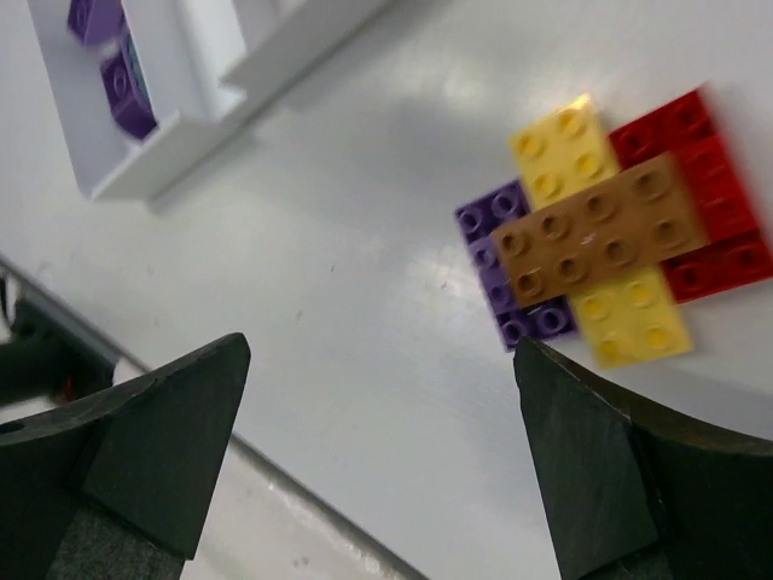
> gripper to the yellow brick @ <564, 154>: go left or go right?
It's right for the yellow brick @ <564, 154>.
